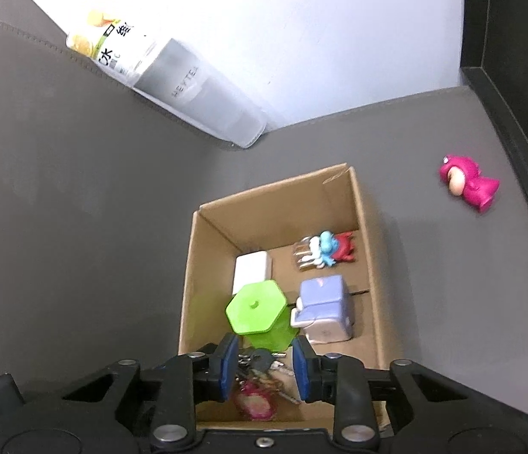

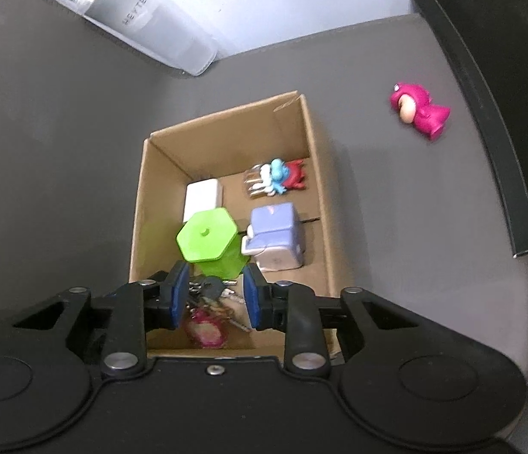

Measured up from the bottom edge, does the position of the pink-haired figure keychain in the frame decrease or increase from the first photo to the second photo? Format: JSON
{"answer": "increase"}
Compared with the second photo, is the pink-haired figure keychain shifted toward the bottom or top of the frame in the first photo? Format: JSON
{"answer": "bottom"}
